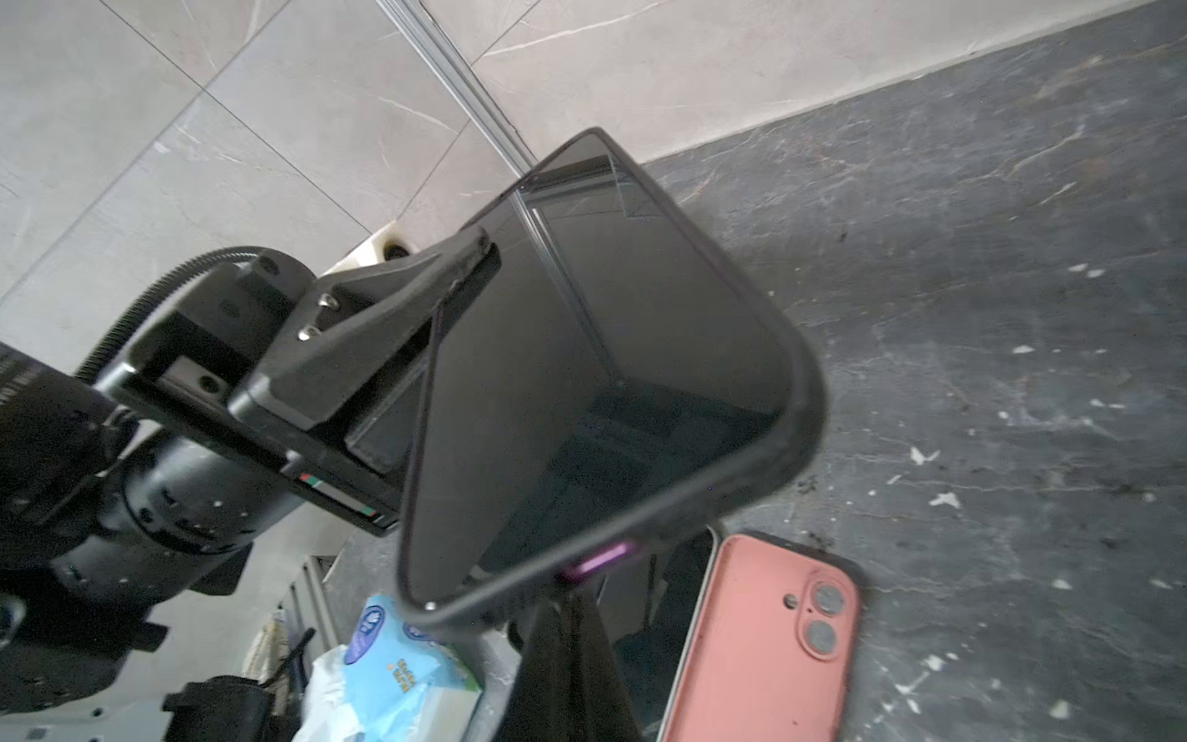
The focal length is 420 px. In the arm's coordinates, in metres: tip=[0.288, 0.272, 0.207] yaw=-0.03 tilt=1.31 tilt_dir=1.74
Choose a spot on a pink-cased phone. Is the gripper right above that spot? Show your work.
Pink-cased phone: pixel (760, 689)
Going straight down, the gripper lands at: (809, 718)
Gap right in the picture ≈ -0.019 m
Gap up in the picture ≈ 0.013 m
Picture right, in the arm's axes = (cos(yaw), sin(yaw)) = (cos(-0.03), sin(-0.03)) = (1.000, -0.030)
Picture up, in the arm's axes = (-sin(yaw), cos(yaw)) = (0.030, 1.000)
Move = gap right × picture right + gap up × picture up = -0.019 × (1.000, -0.030) + 0.013 × (0.030, 1.000) = (-0.019, 0.014) m
New position = tip + move = (0.288, 0.272) + (-0.019, 0.014) = (0.269, 0.286) m
Distance to move = √((-0.019)² + 0.014²) = 0.024 m
Lined up (within 0.02 m)? 0.024 ≥ 0.02, so no
